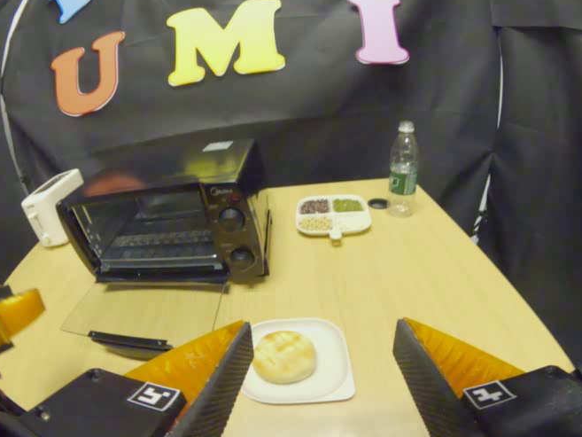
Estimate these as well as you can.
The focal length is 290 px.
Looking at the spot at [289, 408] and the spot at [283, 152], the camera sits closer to the spot at [289, 408].
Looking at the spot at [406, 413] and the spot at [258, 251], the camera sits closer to the spot at [406, 413].
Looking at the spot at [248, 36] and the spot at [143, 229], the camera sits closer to the spot at [143, 229].
